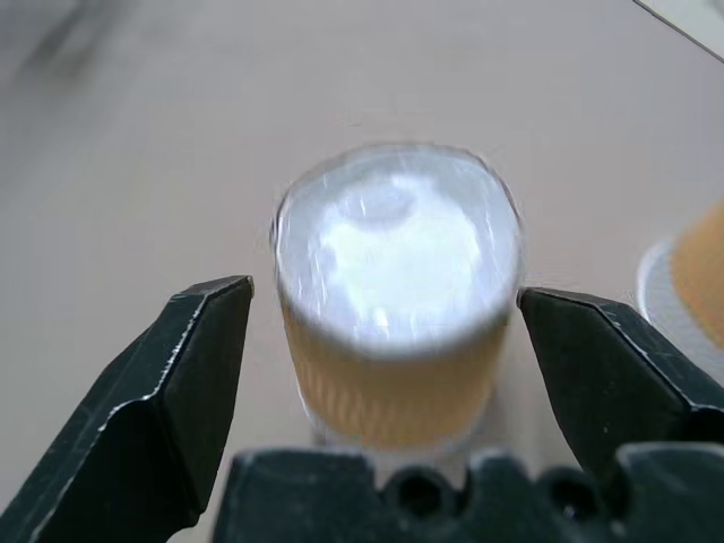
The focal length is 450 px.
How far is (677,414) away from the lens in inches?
2.35

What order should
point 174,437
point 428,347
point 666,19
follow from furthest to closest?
point 666,19
point 428,347
point 174,437

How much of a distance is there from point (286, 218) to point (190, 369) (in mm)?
44

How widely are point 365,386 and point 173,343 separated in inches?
1.66

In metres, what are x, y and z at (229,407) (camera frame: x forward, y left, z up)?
(0.082, 0.024, -0.025)

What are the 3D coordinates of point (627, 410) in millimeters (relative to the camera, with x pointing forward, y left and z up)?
(67, -41, -21)

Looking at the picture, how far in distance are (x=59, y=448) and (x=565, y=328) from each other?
84mm

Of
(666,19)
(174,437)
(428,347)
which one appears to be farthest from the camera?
(666,19)

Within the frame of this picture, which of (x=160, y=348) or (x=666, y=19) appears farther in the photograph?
(x=666, y=19)

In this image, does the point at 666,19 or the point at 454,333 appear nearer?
the point at 454,333

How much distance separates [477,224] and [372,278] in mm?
24

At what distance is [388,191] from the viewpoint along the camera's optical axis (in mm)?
101

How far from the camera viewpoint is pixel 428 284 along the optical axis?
3.51 inches

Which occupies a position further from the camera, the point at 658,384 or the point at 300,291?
the point at 300,291

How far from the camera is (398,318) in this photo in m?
0.086

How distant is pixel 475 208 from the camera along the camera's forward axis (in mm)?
93

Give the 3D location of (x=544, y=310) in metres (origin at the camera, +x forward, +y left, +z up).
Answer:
(0.094, -0.040, -0.008)

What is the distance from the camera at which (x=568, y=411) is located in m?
0.084

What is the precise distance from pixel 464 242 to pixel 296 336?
0.133 ft

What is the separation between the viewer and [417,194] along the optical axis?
10.0 cm

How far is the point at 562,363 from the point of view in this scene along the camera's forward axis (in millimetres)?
86

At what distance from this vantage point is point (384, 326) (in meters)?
0.086

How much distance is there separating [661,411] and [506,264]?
1.37 inches
